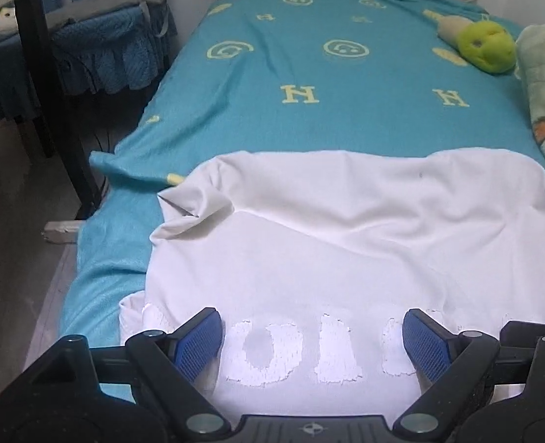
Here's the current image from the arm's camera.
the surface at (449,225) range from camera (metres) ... 0.217
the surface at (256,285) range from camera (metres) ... 0.191
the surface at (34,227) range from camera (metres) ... 0.866
